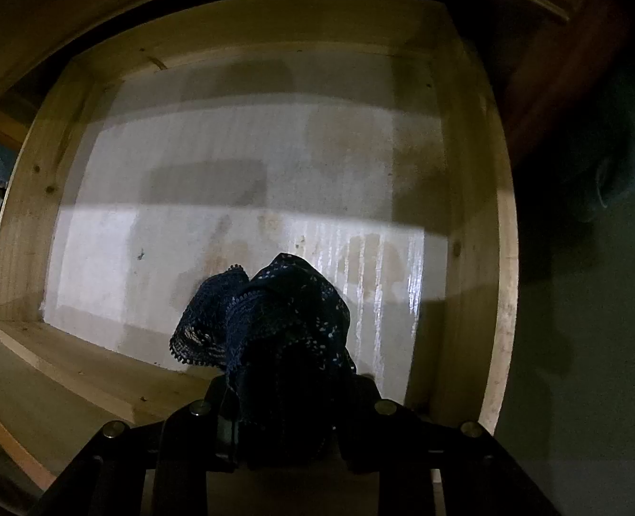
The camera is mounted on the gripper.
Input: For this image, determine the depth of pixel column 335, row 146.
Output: 193 mm.
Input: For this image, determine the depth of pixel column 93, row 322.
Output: 180 mm.
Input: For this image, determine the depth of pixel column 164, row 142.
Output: 204 mm.
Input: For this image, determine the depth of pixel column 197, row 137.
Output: 201 mm.
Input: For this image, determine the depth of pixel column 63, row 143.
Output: 184 mm.
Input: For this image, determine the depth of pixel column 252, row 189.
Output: 189 mm.
